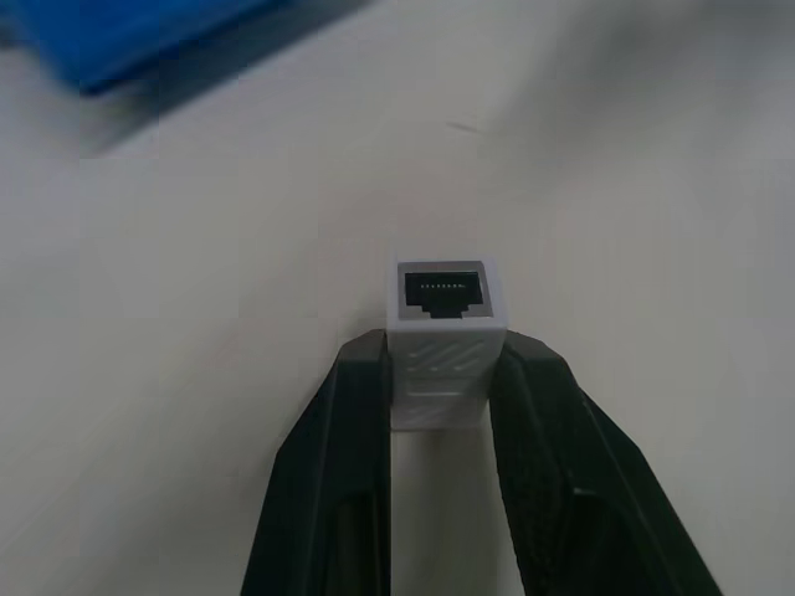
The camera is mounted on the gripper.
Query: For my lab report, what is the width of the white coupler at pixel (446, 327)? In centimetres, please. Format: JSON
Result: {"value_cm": 2.0}
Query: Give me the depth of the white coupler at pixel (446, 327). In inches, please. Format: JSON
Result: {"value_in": 3.2}
